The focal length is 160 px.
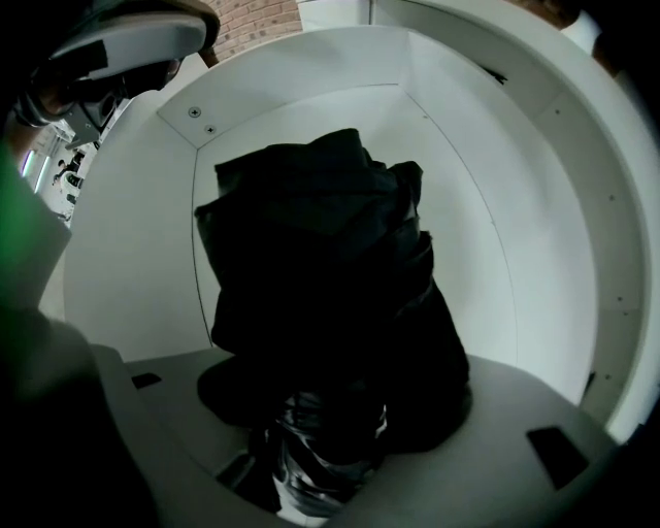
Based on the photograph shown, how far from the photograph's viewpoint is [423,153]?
113 mm

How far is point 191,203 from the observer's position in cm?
13.6

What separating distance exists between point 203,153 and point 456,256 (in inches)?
11.79

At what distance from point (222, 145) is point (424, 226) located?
236mm

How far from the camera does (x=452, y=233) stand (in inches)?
4.06

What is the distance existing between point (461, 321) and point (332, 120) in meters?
0.22

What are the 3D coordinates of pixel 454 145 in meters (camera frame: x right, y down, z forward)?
(0.118, -0.111, 0.105)

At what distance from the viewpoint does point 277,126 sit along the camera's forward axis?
0.439 feet

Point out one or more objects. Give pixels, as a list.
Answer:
- folded black umbrella (321, 269)
- white open drawer (486, 155)

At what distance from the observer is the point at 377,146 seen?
118 mm

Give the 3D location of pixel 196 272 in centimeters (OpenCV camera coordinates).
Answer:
(-13.6, 1.1, 12.8)

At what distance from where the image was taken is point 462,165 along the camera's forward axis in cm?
10.7

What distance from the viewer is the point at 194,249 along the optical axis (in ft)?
0.43

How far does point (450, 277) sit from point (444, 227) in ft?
0.13

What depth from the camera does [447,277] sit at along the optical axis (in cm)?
10.0
